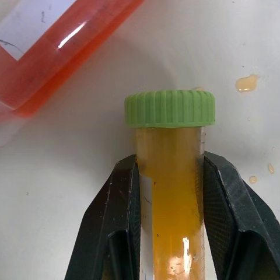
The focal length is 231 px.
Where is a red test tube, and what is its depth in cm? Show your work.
Location: (49, 52)
Edges: (10, 13), (72, 73)
Size in pixels = sqrt((72 - 10)^2 + (73 - 13)^2) = 86 px
Actual size ≈ 2.9 cm
Distance = focal length * actual size / size in pixels = 231 * 2.9 / 86 = 7.8 cm
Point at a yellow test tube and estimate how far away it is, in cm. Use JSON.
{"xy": [173, 233], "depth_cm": 8.4}
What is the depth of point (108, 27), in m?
0.087
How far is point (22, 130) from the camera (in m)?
0.094
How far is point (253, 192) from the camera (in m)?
0.069
